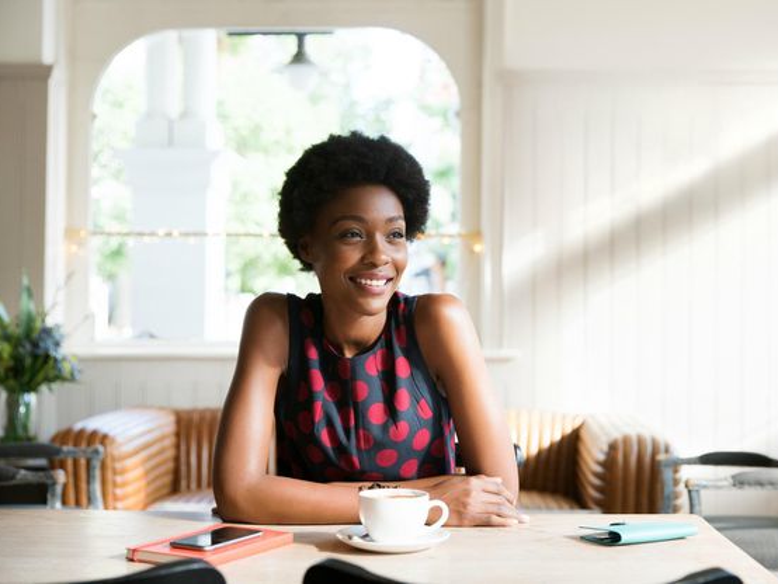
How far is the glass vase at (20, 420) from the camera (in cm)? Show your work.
Edges: (18, 393), (18, 442)
True size across the view ≈ 17.4 cm
Size in the image = 442 - 393 = 49 px
Focal length ≈ 1100 px
Distance from the camera = focal length * true size / size in the image = 1100 * 17.4 / 49 = 390.6 cm
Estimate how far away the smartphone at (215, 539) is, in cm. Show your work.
Edges: (176, 548), (254, 528)
True size across the view ≈ 10.6 cm
Size in the image = sqrt((254 - 176)^2 + (548 - 528)^2) = 81 px
Distance from the camera = focal length * true size / size in the image = 1100 * 10.6 / 81 = 144.0 cm
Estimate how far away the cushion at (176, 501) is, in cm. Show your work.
Edges: (148, 507), (215, 506)
True size across the view ≈ 22.8 cm
Size in the image = sqrt((215 - 148)^2 + (507 - 506)^2) = 67 px
Distance from the camera = focal length * true size / size in the image = 1100 * 22.8 / 67 = 374.3 cm
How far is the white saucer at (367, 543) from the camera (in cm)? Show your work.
Edges: (336, 538), (444, 542)
True size across the view ≈ 14.5 cm
Size in the image = sqrt((444 - 336)^2 + (542 - 538)^2) = 108 px
Distance from the camera = focal length * true size / size in the image = 1100 * 14.5 / 108 = 147.7 cm
